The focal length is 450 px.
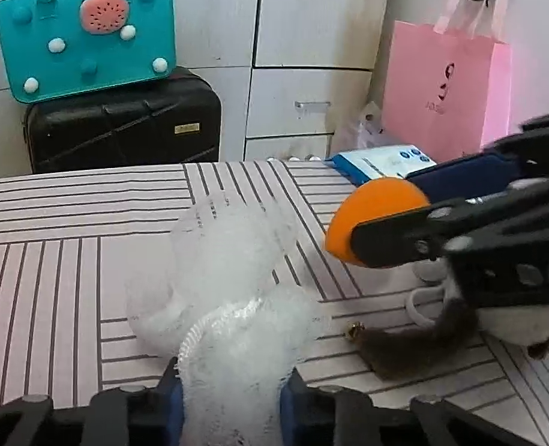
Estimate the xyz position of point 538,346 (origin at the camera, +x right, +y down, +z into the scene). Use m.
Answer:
(0.133, 0.057, 0.189)

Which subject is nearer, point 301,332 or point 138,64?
point 301,332

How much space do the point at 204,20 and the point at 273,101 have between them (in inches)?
10.73

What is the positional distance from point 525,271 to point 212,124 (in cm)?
75.0

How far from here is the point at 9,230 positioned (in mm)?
217

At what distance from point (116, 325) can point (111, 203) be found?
0.095 metres

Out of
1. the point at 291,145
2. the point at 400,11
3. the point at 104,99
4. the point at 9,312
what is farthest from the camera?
the point at 291,145

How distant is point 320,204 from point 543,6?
66.8 cm

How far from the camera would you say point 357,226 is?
17.2 centimetres

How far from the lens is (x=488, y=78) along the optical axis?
67.8 centimetres

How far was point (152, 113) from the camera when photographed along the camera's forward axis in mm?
730

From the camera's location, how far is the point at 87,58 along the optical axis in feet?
2.190

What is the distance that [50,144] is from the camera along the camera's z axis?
674 mm

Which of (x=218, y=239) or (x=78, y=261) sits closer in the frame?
(x=218, y=239)

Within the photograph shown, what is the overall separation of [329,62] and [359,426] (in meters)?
1.082

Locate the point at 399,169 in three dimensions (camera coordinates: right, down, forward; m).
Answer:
(0.089, -0.039, 0.309)

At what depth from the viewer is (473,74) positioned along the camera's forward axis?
0.718 meters

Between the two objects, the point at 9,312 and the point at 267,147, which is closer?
the point at 9,312

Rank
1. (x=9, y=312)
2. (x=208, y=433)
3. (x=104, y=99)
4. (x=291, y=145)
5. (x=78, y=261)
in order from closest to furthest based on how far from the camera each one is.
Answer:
1. (x=208, y=433)
2. (x=9, y=312)
3. (x=78, y=261)
4. (x=104, y=99)
5. (x=291, y=145)

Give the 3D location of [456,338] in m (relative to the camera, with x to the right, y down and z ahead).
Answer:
(0.085, 0.051, 0.188)

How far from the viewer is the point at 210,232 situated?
0.148 metres

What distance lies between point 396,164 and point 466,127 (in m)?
0.527

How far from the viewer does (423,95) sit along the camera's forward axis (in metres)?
0.854
